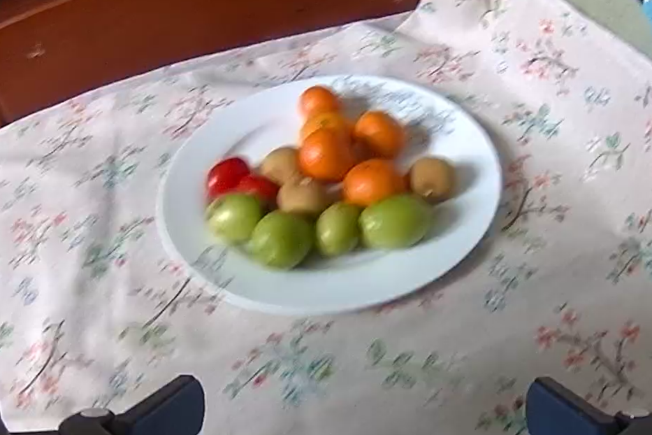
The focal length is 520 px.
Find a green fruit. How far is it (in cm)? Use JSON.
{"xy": [400, 220], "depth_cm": 26.1}
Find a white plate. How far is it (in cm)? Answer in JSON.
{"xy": [264, 122], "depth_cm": 35.5}
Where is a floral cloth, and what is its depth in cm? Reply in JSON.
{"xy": [648, 267], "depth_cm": 26.2}
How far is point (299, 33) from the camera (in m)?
0.423
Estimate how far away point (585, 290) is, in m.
0.256
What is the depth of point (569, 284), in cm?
25.8
